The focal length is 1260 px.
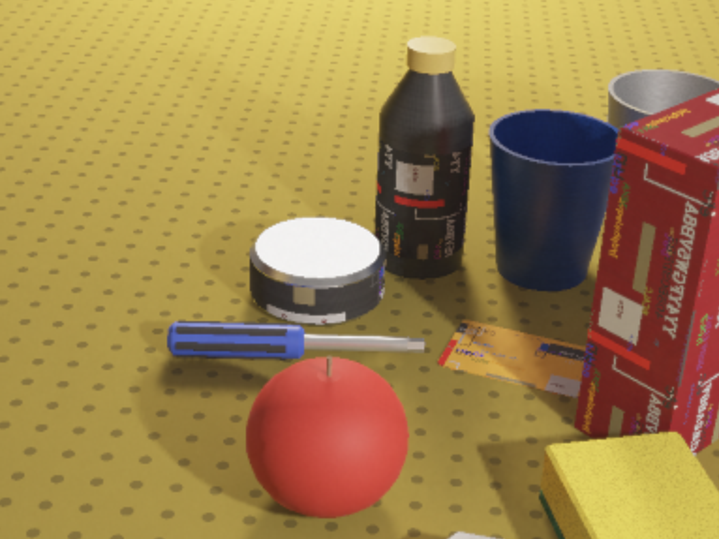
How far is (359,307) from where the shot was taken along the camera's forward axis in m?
0.772

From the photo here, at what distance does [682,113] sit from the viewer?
24.35 inches

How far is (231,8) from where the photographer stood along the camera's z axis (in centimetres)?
128.3

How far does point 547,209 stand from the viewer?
0.780 meters

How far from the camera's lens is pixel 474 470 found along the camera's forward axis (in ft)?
2.158

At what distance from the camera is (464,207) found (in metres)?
0.820

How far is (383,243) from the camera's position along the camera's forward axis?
827mm

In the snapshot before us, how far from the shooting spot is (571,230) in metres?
0.790

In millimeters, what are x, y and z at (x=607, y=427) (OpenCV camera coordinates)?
(133, 84, 671)

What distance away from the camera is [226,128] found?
1025 millimetres
